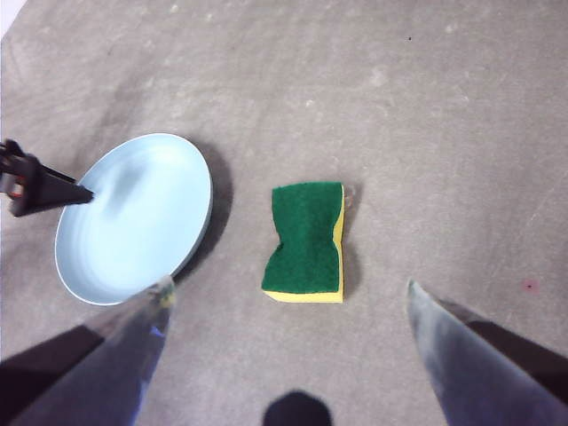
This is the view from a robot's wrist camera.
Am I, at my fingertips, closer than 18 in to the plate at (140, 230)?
Yep.

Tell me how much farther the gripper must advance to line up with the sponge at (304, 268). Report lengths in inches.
Around 6.7 in forward.

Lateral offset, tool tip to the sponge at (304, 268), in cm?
Close to 1.2 cm right.

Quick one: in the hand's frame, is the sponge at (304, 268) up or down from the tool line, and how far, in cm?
It's 8.8 cm down.

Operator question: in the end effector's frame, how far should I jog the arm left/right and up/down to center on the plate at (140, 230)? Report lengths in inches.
It's 6.5 in left and 4.2 in down.

